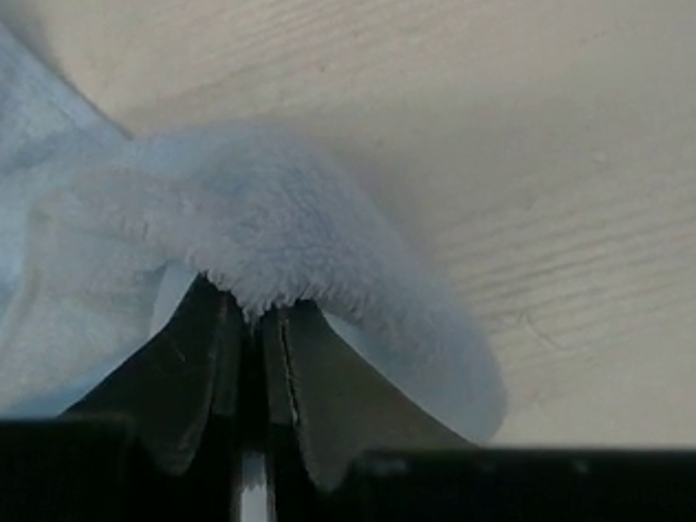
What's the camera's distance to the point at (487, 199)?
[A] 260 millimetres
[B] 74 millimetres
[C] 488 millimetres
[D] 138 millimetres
A
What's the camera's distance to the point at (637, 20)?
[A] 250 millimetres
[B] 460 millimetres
A
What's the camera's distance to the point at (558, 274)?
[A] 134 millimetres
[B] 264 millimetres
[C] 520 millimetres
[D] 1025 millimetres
B
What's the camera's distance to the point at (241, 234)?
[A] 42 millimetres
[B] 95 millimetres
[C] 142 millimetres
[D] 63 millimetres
C
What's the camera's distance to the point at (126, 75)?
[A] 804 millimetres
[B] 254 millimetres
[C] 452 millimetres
B
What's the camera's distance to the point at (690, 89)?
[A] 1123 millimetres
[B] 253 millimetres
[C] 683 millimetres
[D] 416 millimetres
B
